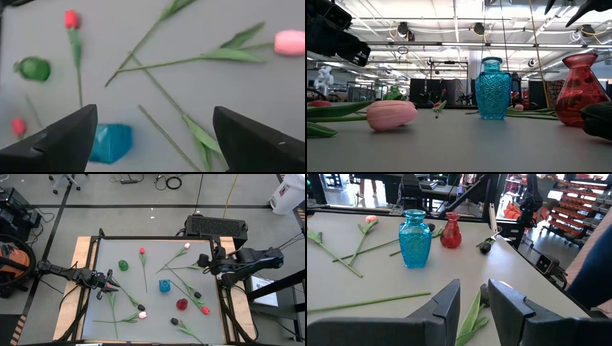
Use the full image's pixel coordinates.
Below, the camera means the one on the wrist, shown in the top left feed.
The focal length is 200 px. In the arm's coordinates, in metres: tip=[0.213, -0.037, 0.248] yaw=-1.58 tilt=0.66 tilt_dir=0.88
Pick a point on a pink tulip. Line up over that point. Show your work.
Pink tulip: at (294, 42)
Going straight down, the gripper lands at: (224, 94)
Error right in the image ≈ 0.094 m
Error up in the image ≈ 0.076 m
Image right, in the arm's axes = (cos(yaw), sin(yaw)) = (cos(-1.58), sin(-1.58)) = (-0.009, -1.000)
Image up, in the arm's axes = (-sin(yaw), cos(yaw)) = (1.000, -0.009)
Move = error right * image right + error up * image up = 0.094 * (-0.009, -1.000) + 0.076 * (1.000, -0.009) = (0.075, -0.095) m
New position = tip + move = (0.213, -0.037) + (0.075, -0.095) = (0.288, -0.132) m
Distance to move = sqrt(0.075^2 + (-0.095)^2) = 0.121 m
Lined up to begin with (within 0.02 m)? 0.121 >= 0.02, so no
